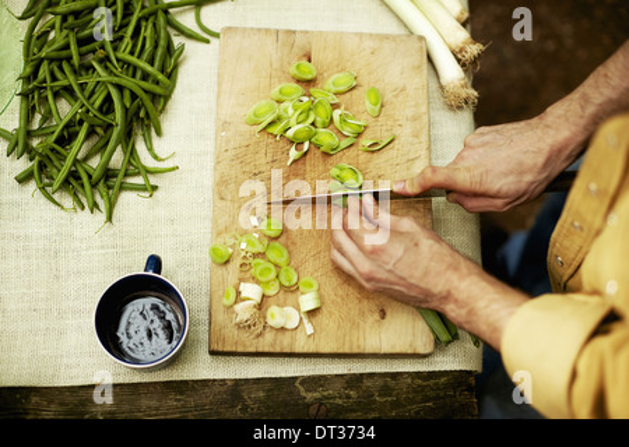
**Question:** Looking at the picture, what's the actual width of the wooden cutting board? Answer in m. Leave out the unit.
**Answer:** 0.226

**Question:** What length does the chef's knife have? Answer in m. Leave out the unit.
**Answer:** 0.306

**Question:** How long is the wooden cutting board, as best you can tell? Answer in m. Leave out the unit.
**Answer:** 0.338

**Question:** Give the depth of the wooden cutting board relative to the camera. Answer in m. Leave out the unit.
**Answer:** 0.818

